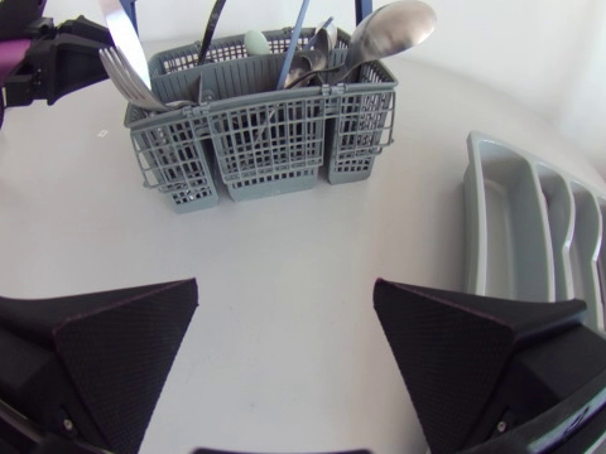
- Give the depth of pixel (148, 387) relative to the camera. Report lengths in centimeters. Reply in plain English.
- Measured from the camera, pixel (148, 387) is 5.9 centimetres away.
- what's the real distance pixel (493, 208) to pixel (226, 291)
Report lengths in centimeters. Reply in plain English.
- The Euclidean distance from pixel (493, 208) to pixel (226, 291) measures 29.8 centimetres.
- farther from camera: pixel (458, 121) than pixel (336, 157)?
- yes
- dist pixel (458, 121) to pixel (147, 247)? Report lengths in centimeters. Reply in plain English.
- The estimated distance from pixel (147, 247) to pixel (458, 121) is 45.0 centimetres.
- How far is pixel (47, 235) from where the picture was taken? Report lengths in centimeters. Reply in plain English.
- The distance from the camera to pixel (47, 235) is 25.2 centimetres.
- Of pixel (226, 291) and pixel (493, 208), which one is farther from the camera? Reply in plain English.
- Of pixel (493, 208) and pixel (226, 291), the camera is farther from pixel (493, 208).
